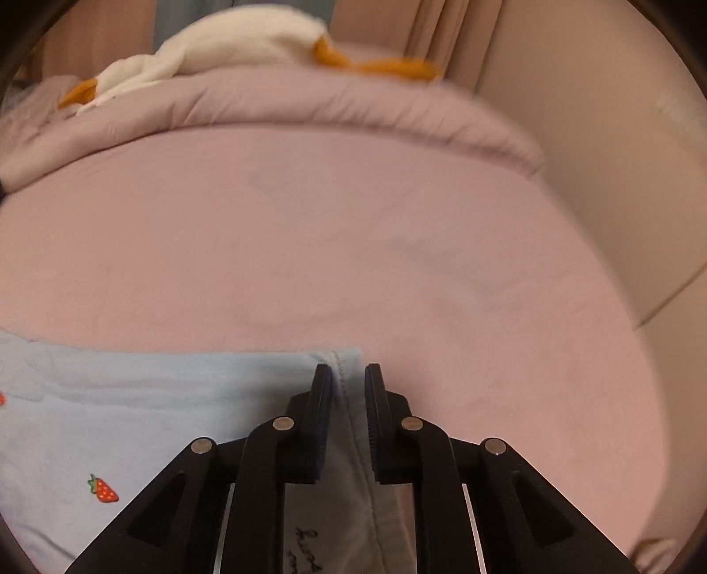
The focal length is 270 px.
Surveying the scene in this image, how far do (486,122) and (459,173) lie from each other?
7.35 inches

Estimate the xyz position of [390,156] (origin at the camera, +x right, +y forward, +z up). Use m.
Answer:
(0.049, 0.329, 0.192)

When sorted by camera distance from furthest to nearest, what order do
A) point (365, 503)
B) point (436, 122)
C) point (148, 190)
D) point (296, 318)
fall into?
point (436, 122) → point (148, 190) → point (296, 318) → point (365, 503)

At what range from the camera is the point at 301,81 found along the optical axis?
334mm

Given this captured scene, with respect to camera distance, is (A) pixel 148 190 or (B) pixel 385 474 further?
(A) pixel 148 190

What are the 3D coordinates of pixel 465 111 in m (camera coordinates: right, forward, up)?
(0.205, 0.386, 0.347)

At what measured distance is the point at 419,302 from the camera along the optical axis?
0.193 metres

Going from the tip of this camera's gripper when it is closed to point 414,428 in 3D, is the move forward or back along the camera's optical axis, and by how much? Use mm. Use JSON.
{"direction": "back", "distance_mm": 53}

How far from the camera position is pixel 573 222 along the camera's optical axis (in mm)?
352

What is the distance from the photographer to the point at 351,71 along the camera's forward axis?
1.333ft

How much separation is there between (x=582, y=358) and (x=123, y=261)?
422 millimetres

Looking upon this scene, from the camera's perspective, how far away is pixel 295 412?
0.090 meters

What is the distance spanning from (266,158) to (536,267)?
0.330m

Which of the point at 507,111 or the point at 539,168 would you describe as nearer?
the point at 539,168

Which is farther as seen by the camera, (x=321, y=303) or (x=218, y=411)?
(x=321, y=303)

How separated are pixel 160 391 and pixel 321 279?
0.426ft

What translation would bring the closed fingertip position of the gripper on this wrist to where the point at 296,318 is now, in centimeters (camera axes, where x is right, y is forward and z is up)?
(-3.8, 4.1, 2.4)

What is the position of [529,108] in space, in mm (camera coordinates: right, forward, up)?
(608, 624, 663)

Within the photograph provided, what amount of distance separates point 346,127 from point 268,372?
365 millimetres

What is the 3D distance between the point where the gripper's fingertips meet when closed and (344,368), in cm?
1.5

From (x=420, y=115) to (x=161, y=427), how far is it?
0.491 meters

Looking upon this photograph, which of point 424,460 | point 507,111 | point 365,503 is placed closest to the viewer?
point 424,460

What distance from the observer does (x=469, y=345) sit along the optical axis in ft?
0.583

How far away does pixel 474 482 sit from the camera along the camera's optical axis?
6.1 cm

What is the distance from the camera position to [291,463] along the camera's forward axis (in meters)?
0.066

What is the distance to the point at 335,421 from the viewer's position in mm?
123

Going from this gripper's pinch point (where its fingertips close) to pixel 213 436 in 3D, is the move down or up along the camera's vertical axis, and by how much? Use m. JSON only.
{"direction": "down", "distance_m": 0.031}
